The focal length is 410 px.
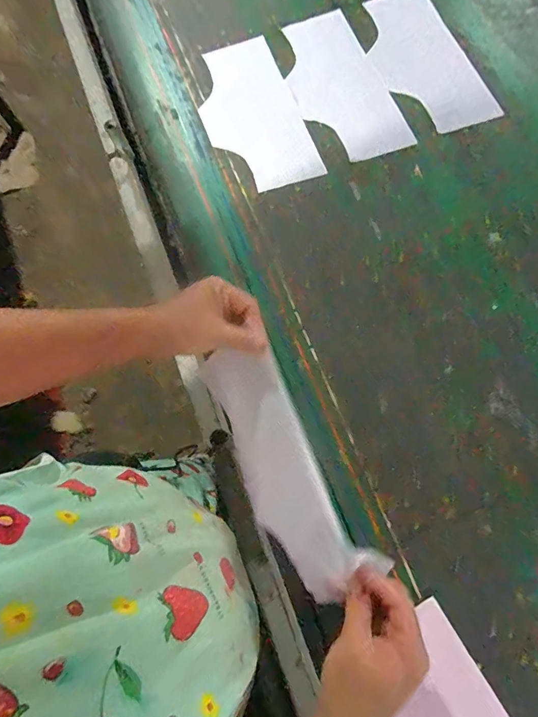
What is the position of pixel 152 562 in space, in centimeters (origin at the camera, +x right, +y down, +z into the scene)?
(-9.1, 16.0, 31.2)

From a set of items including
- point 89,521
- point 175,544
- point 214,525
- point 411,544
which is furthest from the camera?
point 411,544

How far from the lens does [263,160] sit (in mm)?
664

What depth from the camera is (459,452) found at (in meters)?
0.515

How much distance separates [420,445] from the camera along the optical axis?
52.2cm

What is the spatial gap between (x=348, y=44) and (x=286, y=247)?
41.1 cm

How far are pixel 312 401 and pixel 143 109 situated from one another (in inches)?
22.61

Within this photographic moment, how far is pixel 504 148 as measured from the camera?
0.654 metres

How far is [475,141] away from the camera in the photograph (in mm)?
666

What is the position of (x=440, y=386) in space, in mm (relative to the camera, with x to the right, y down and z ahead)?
(226, 38, 536)

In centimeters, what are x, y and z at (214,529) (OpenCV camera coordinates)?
(-5.6, 17.7, 41.4)

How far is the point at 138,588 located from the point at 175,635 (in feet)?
0.162

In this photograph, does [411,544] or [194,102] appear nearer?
[411,544]

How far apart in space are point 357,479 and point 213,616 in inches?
9.72

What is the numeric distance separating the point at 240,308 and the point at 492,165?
1.614 feet

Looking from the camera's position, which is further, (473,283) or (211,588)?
(473,283)

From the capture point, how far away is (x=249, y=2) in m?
0.786

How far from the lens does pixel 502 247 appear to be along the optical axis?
585 millimetres

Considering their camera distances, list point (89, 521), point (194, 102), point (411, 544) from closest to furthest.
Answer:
point (89, 521) < point (411, 544) < point (194, 102)

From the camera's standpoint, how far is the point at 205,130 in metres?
0.686

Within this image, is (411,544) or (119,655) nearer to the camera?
(119,655)

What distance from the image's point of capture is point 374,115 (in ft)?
2.236

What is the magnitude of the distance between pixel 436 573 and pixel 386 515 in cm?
8.6
